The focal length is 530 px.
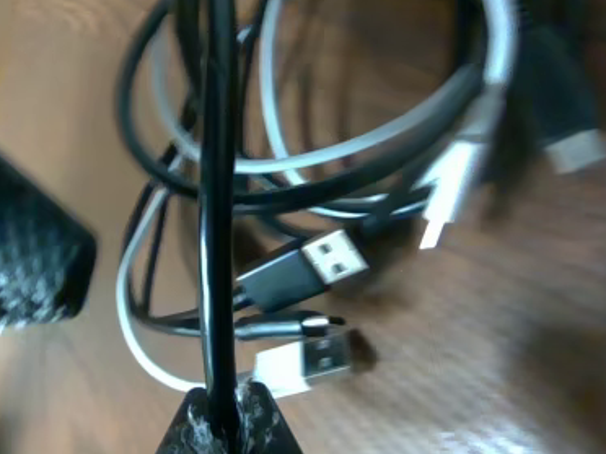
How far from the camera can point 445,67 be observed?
0.14 meters

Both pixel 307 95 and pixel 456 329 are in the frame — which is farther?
pixel 307 95

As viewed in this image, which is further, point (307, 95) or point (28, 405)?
point (28, 405)

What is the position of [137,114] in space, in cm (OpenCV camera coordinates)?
(-9.2, -6.3, 28.6)

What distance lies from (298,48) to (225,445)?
0.14 metres

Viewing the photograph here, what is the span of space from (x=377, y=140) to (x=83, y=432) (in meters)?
0.23

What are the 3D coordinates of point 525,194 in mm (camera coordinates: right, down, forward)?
(44, -6, 117)

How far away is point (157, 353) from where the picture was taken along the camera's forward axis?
0.726 feet

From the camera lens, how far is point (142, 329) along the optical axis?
0.24 metres

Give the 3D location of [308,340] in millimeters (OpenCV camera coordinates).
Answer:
(1, 30, 139)

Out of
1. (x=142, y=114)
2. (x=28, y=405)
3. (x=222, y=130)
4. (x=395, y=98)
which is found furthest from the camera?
(x=28, y=405)

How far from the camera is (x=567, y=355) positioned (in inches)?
4.12

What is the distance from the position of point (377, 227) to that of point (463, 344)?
0.117ft

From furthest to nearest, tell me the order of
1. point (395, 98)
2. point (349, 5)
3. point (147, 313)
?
point (147, 313) → point (349, 5) → point (395, 98)

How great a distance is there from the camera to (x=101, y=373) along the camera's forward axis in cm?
26.3

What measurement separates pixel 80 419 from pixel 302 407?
18.5cm

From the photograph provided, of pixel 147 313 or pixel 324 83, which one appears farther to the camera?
pixel 147 313

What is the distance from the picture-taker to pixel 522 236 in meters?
0.12

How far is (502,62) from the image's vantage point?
101mm

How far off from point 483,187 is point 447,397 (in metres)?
0.05

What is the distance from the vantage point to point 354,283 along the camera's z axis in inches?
5.75

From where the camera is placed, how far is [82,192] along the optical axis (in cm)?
34.3

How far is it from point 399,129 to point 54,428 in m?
0.29
